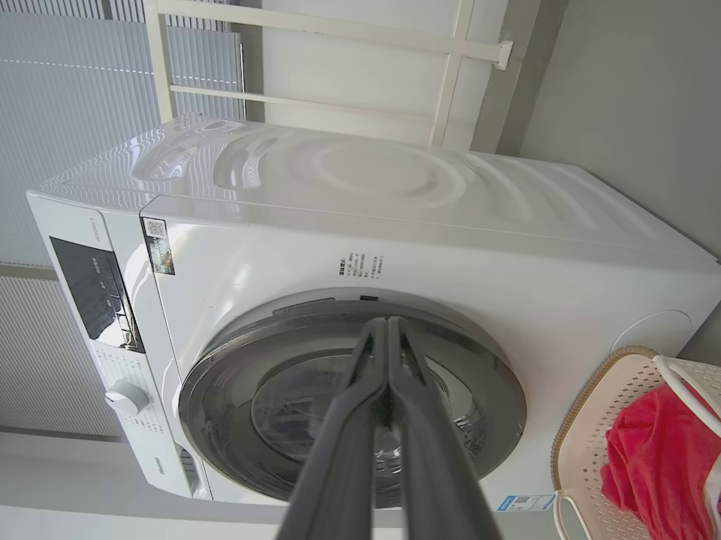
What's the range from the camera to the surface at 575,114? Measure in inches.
It's roughly 37.4 inches from the lens.
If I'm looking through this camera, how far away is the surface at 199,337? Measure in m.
It's about 0.471 meters away.
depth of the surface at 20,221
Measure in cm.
Somewhere near 128.3 centimeters.
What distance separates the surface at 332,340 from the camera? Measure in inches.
It's about 16.4 inches away.
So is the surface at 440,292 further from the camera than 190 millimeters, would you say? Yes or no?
yes
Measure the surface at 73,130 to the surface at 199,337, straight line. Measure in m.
Roughly 1.090 meters in a straight line.
